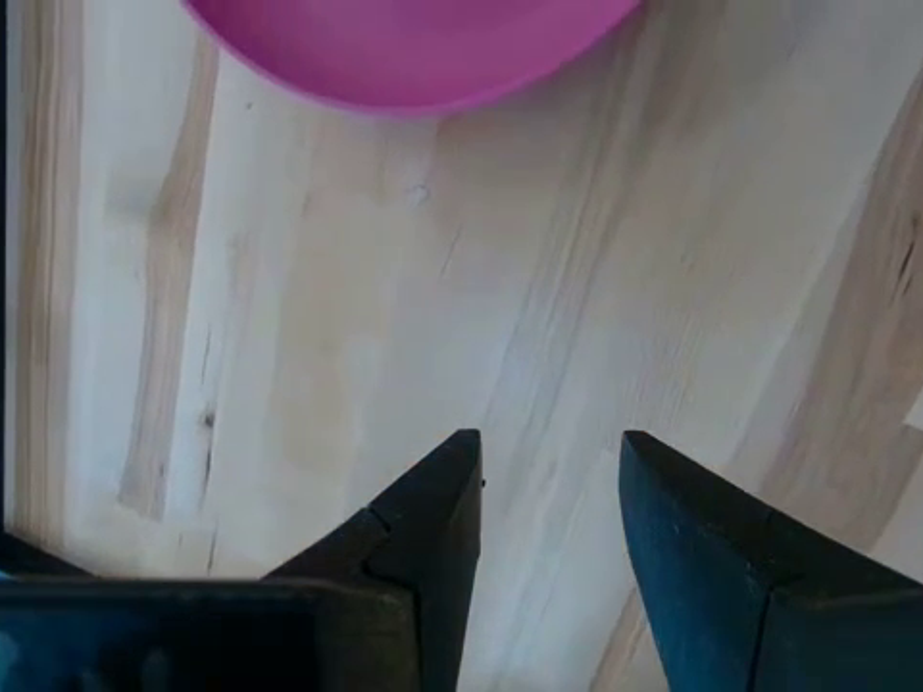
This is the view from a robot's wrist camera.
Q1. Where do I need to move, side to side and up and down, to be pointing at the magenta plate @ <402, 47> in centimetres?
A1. 4.3 centimetres left, 7.9 centimetres up

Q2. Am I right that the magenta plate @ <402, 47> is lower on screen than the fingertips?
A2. no

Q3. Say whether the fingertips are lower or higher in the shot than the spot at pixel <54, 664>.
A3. higher

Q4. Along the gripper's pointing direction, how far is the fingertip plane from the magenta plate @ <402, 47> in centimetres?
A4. about 12.4 centimetres

